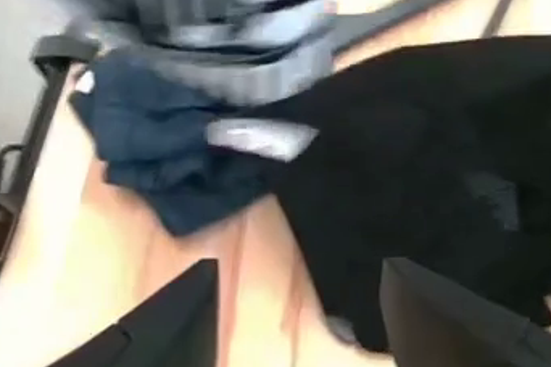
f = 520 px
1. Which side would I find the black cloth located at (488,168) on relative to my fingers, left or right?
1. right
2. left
1
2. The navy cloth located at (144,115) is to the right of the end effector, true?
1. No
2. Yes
1
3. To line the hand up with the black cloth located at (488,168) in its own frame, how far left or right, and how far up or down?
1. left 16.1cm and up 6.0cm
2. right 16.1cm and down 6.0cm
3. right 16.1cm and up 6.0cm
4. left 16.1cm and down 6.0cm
2
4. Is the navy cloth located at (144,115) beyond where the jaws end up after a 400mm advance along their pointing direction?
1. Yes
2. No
2
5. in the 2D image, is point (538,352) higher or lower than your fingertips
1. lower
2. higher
1
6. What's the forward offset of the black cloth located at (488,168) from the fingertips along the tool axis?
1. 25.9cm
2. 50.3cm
1
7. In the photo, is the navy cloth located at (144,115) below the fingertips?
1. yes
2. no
2
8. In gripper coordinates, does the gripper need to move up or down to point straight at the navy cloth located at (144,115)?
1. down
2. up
1
